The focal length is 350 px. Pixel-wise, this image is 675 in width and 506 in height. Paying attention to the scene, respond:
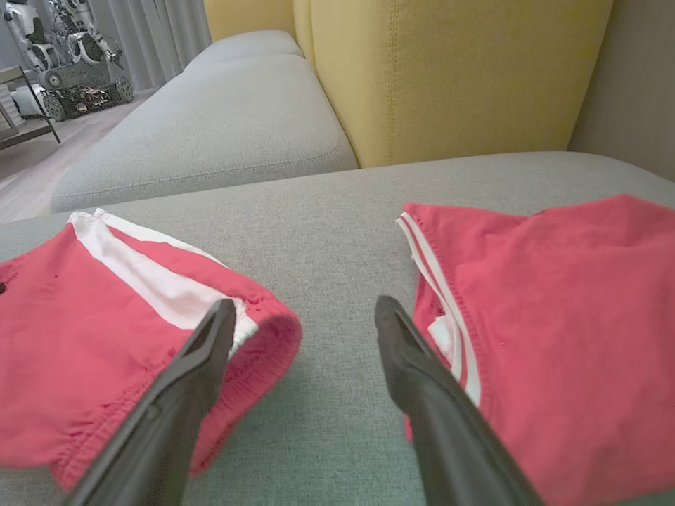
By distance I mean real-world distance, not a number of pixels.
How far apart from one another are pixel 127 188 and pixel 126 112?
2584mm

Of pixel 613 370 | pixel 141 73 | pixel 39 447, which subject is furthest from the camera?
pixel 141 73

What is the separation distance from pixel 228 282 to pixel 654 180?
1.478 ft

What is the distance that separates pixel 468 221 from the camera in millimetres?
254

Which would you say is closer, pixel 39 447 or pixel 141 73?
pixel 39 447

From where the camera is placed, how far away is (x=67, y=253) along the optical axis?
273 millimetres

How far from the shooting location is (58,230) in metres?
0.356

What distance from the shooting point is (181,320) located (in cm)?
18.9

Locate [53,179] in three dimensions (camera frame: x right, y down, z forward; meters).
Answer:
(-1.380, -0.365, 1.561)

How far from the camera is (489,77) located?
0.485 metres

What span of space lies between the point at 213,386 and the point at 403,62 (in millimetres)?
494

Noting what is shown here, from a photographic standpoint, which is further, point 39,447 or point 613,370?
point 613,370

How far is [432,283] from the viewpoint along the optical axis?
217mm

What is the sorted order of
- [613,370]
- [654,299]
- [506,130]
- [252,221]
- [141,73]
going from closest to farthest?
[613,370]
[654,299]
[252,221]
[506,130]
[141,73]

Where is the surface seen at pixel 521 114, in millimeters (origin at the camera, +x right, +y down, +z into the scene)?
(254, -192, 521)

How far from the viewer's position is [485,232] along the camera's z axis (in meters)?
0.248

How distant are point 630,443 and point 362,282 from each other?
15.5 cm

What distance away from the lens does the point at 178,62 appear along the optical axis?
3220mm

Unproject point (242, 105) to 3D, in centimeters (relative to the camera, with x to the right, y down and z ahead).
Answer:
(-20.2, -31.3, 74.4)

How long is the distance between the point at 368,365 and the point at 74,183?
62.7cm

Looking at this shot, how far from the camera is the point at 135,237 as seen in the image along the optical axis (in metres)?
0.274

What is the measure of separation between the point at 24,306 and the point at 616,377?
34.4 centimetres

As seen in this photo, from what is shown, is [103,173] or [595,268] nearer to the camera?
[595,268]
